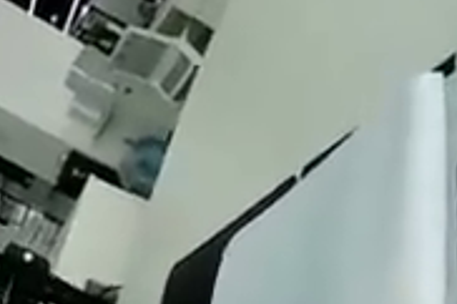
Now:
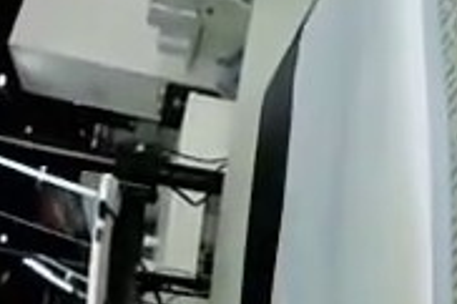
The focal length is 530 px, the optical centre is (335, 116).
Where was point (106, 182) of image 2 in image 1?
out of view
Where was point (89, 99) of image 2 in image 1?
out of view
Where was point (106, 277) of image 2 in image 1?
out of view
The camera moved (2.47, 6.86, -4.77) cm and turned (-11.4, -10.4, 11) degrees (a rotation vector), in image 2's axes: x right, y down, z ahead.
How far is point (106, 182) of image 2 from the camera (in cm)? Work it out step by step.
Same point in image 1: out of view, so can't triangulate
Depth ≈ 51.5 cm
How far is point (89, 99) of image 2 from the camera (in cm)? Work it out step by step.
Same point in image 1: out of view, so can't triangulate
Depth ≈ 458.2 cm
